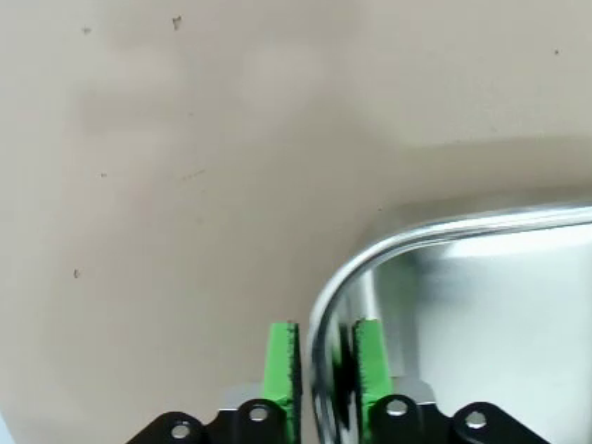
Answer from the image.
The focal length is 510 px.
Query: How far apart are the point at (353, 167) and the point at (494, 104) in real space, point to point in cm? Number only.
Result: 4.8
Query: How far off is the point at (41, 340) from whoever took this picture in cm? Number only.
Result: 19.0
Query: Which one is less deep in the scene, the point at (353, 167) or the point at (206, 349)?
Result: point at (353, 167)
Query: Does the camera see the point at (478, 398) from a shorter distance than the point at (494, 104)? Write 1 for yes and 0 for no.
Result: 0
Query: please estimate depth for the point at (376, 231)
(Unit: cm) Number only.
Result: 15.9
Query: Estimate the camera's range to the point at (303, 191). (Unit: cm) Number only.
Result: 15.9
